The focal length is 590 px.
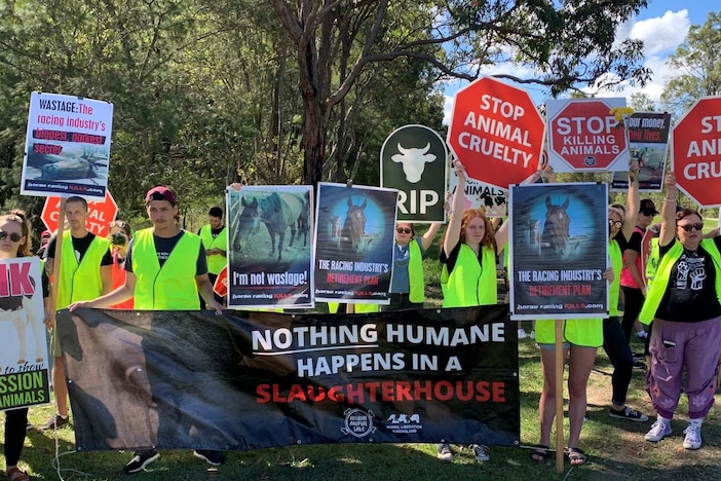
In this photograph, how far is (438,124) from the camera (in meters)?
22.6

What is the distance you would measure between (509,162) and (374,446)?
2.49m

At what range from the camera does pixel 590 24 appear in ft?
32.5

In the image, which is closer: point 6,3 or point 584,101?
point 584,101

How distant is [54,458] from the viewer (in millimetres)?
4483

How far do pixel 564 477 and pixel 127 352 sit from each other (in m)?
3.22

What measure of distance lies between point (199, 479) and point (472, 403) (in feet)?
6.69

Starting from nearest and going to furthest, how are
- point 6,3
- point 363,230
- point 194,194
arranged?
1. point 363,230
2. point 6,3
3. point 194,194

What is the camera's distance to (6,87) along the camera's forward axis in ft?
41.7

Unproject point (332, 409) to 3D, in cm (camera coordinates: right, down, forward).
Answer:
(-21, 125, 443)

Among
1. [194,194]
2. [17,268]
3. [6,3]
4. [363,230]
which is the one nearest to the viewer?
[17,268]

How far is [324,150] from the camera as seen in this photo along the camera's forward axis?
32.4 ft

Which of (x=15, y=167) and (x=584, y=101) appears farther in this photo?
(x=15, y=167)

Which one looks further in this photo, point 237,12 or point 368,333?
point 237,12

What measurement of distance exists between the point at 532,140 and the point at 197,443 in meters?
3.33

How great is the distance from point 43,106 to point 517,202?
3.50m

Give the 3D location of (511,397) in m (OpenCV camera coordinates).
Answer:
(1.12, 1.16, 4.41)

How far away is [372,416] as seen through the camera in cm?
443

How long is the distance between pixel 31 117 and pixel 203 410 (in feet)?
8.10

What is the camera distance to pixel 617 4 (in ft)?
32.9

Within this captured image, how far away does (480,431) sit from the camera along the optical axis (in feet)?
14.5

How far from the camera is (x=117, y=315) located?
13.9 ft

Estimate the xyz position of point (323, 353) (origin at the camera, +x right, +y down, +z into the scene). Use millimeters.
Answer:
(-278, 835, 4430)
